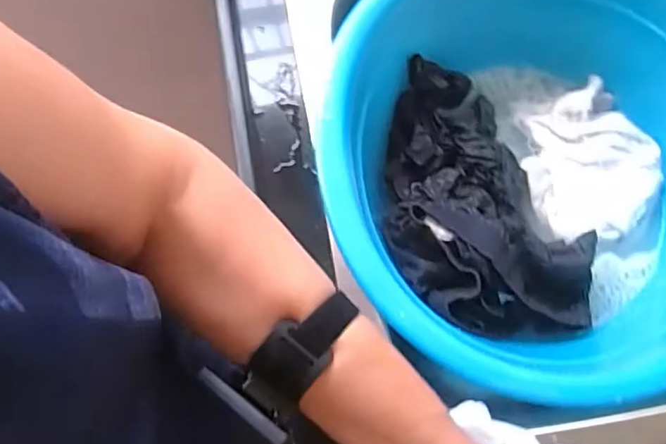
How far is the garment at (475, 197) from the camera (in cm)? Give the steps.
Edges: (400, 94), (587, 330)
Actual size ≈ 33.2 cm
Size in the image = sqrt((587 - 400)^2 + (330 - 94)^2) = 301 px
Focal length ≈ 550 px
Distance = focal length * actual size / size in the image = 550 * 33.2 / 301 = 60.7 cm
